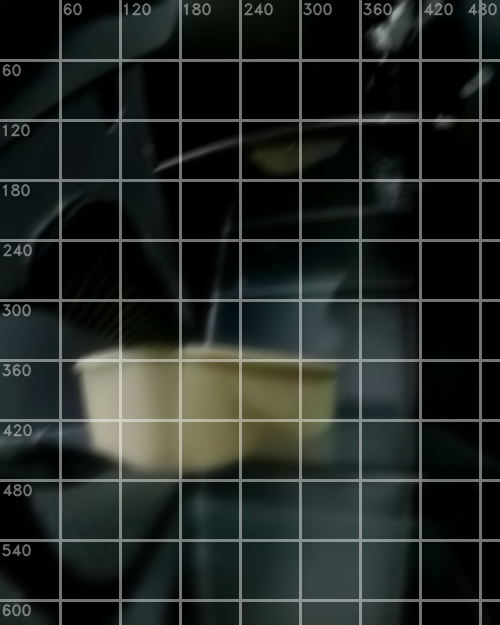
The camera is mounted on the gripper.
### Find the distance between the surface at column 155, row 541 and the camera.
roughly 56 mm

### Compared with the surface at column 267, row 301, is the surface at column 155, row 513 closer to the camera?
yes

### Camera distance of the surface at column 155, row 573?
roughly 49 mm

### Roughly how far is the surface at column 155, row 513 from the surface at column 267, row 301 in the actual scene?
roughly 314 mm

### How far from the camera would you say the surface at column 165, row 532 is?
roughly 60 mm

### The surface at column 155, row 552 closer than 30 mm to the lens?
no

